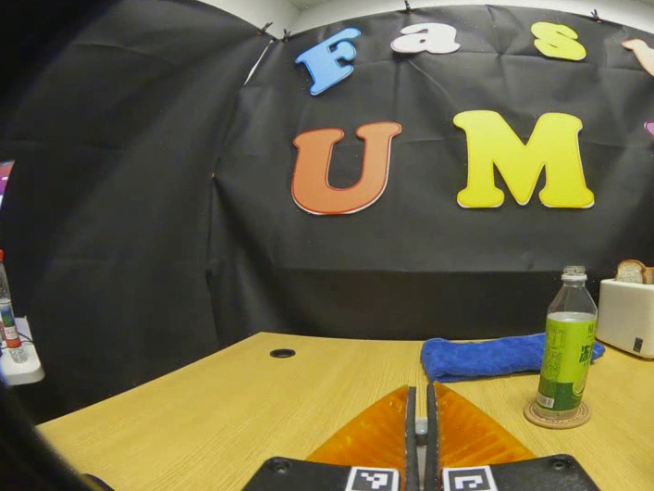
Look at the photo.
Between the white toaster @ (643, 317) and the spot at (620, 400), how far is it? 21.2 cm.
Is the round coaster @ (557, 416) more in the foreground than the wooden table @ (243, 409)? Yes.
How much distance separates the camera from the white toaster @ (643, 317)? 27.0 cm.
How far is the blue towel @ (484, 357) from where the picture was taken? 42.7 cm.
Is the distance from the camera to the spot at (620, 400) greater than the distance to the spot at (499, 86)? No.
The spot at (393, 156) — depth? 73.1 cm.
